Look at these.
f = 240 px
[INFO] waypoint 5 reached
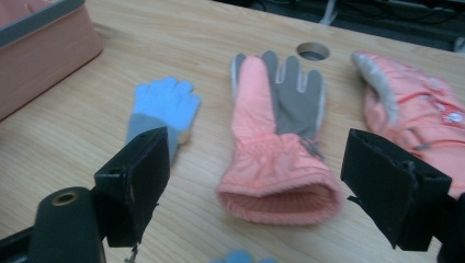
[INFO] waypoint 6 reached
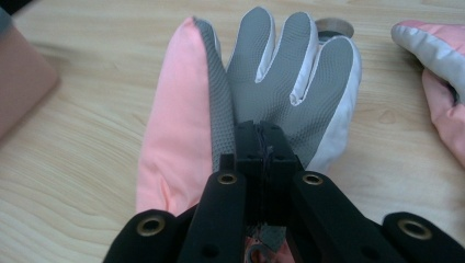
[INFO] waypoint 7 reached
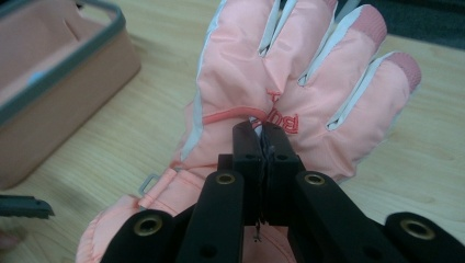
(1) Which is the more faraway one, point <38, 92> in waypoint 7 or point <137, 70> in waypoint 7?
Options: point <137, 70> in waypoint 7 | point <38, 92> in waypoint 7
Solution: point <137, 70> in waypoint 7
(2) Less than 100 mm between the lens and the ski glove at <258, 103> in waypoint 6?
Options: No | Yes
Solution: No
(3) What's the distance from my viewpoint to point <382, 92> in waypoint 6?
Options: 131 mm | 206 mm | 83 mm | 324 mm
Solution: 206 mm
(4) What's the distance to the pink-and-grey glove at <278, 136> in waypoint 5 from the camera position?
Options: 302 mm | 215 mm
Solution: 215 mm
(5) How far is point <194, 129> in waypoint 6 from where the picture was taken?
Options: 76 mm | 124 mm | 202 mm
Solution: 124 mm
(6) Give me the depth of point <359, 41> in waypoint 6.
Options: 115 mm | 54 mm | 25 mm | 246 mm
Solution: 246 mm
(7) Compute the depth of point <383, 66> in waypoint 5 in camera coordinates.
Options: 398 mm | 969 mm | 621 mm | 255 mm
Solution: 255 mm
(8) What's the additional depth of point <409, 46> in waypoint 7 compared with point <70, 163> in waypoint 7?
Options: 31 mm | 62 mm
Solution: 62 mm
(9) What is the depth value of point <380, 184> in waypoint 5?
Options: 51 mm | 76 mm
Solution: 76 mm
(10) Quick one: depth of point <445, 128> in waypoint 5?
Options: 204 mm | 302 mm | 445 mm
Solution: 204 mm
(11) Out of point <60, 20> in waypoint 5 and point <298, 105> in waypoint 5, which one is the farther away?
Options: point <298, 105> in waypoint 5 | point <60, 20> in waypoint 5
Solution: point <60, 20> in waypoint 5
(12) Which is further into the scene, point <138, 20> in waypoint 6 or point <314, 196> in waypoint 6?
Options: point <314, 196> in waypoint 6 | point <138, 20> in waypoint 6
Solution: point <138, 20> in waypoint 6
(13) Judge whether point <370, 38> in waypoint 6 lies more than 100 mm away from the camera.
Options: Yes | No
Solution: Yes
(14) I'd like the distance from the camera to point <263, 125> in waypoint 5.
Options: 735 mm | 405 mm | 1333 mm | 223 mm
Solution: 223 mm
